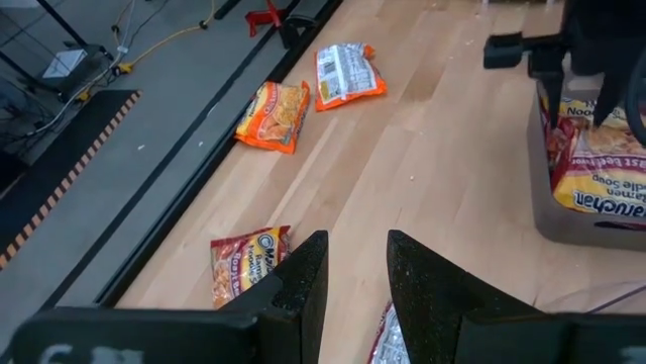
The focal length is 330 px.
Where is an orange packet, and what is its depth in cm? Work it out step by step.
Location: (270, 125)
Edge pixels: (263, 148), (281, 85)
Size in pixels = √((281 − 263)² + (148 − 85)²) = 66 px
Actual size ≈ 11.5 cm
Distance from the camera = focal length × actual size ÷ size in pixels = 330 × 11.5 ÷ 66 = 57.5 cm
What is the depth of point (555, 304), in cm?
32.8
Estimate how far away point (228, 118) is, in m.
1.96
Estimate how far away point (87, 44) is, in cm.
272.2
